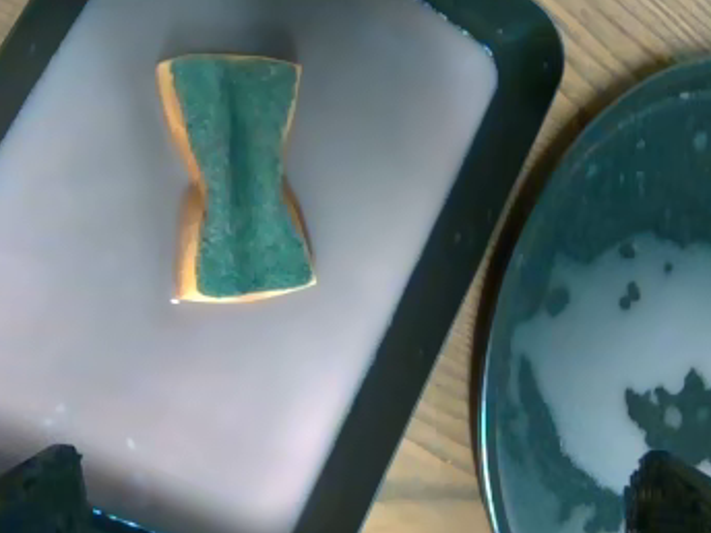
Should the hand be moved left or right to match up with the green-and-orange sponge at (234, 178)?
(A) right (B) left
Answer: B
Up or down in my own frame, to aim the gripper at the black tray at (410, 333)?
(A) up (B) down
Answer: B
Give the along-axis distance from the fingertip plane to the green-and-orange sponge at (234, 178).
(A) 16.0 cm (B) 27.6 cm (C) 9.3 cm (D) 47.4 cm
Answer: A
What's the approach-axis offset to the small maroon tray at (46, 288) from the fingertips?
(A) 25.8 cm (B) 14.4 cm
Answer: B
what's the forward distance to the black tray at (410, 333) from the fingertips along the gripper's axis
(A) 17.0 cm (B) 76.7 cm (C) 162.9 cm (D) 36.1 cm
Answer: A
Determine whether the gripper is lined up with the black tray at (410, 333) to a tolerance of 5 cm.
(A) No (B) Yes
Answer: A
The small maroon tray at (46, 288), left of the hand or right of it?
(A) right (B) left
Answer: B
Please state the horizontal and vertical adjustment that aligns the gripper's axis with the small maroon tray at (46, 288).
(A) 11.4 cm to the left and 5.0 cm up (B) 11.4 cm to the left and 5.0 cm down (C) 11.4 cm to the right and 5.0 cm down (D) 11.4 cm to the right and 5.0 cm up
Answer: B
